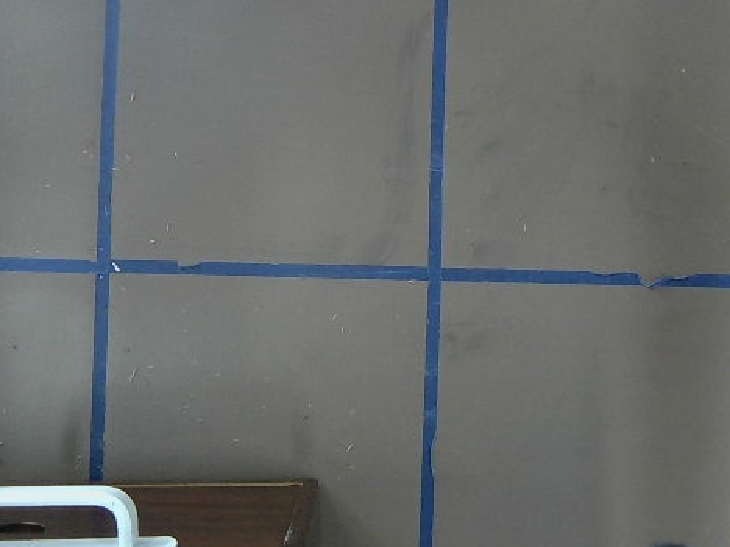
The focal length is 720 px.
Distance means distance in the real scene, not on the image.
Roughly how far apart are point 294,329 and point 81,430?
17.3 centimetres

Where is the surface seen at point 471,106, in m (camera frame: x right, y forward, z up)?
(0.079, 0.543, 0.124)

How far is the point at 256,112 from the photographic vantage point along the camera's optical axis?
21.30 inches

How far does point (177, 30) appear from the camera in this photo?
1.780 ft

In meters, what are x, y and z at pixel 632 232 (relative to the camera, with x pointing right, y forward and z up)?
(0.199, 0.541, 0.030)

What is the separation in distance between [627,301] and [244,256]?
287 mm

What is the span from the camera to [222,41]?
543mm

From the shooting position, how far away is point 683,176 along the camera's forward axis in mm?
543

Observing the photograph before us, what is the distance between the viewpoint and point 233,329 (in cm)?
53.4

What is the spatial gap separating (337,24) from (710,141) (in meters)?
0.291

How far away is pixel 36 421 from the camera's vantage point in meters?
0.529

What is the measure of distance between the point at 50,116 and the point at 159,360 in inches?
7.77

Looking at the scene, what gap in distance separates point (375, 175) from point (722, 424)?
32.0 centimetres

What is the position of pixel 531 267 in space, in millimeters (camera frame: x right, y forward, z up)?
(123, 539, 5)

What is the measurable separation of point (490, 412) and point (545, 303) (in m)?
0.091

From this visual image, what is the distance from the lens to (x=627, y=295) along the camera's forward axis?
53.9 cm

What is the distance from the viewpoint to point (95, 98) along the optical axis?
540mm

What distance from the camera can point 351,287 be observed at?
1.760 ft
